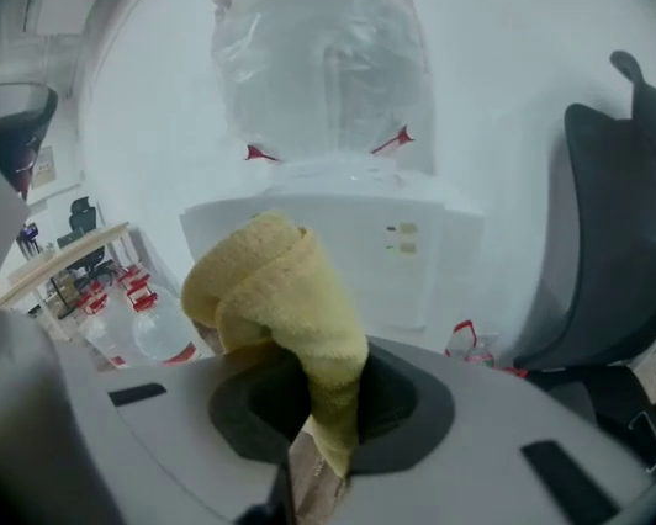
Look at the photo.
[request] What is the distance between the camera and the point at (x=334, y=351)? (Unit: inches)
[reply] Looks like 3.0 inches.
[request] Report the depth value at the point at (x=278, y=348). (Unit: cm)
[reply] Estimated at 8.8 centimeters.
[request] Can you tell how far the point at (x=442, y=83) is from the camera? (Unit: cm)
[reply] About 20.9 centimeters from the camera.
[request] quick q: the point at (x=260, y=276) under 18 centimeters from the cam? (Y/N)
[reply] Y.
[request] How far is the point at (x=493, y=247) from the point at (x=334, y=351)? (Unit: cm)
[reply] Straight line: 42.6 centimeters.
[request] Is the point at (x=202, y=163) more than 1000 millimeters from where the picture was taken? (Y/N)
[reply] N.
